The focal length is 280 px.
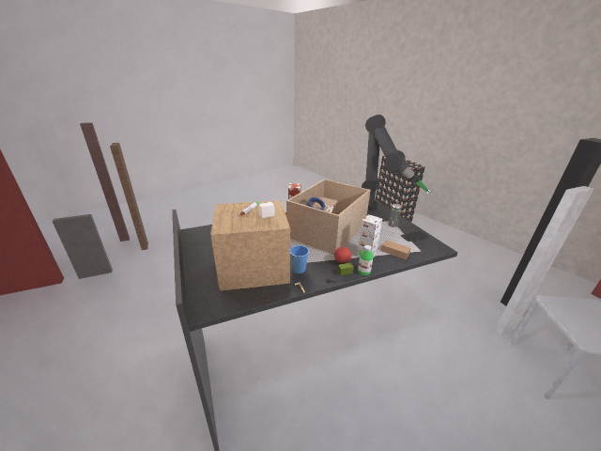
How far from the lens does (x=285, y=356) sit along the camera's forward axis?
1.95 meters

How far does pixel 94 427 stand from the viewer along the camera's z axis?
5.072ft

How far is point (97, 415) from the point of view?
159.6cm

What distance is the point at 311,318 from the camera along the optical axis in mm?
2241

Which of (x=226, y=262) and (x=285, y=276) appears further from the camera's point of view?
(x=285, y=276)

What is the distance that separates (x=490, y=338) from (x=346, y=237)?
1543 millimetres

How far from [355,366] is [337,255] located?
1003mm

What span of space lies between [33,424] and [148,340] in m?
0.67

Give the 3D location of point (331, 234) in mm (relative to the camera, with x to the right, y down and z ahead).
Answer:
(153, 43, 1373)

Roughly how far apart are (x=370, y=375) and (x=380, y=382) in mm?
74

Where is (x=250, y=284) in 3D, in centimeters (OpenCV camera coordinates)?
(-21.1, 24.7, 118.8)

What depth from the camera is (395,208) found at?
5.292ft

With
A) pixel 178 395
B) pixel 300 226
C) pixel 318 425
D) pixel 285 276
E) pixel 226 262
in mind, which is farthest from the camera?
pixel 178 395

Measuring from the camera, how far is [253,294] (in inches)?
45.70

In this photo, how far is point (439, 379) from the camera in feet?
5.99

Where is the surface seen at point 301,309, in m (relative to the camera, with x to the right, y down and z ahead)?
(0.012, 0.692, 2.326)

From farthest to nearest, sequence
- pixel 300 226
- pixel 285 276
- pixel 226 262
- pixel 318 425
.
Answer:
pixel 318 425 > pixel 300 226 > pixel 285 276 > pixel 226 262

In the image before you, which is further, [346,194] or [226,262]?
[346,194]

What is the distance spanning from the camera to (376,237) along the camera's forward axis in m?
1.33

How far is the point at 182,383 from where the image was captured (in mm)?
1765

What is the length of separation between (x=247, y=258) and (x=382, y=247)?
0.70 metres

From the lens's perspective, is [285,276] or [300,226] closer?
[285,276]

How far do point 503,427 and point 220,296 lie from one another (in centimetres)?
174.9
